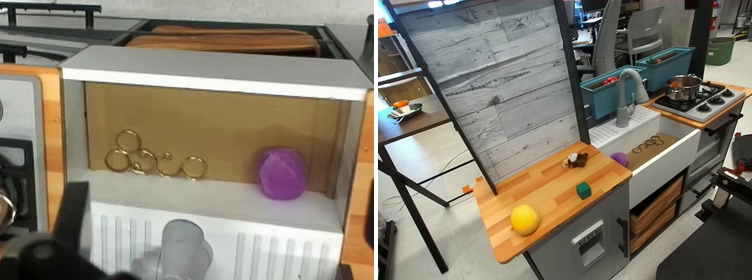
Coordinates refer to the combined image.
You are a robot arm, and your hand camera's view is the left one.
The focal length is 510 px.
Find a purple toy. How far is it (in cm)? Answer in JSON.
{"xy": [282, 173], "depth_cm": 62.0}
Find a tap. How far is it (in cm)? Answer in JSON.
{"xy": [183, 255], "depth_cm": 55.8}
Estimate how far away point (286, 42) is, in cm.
77.4
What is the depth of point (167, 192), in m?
0.664
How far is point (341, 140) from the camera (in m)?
0.560
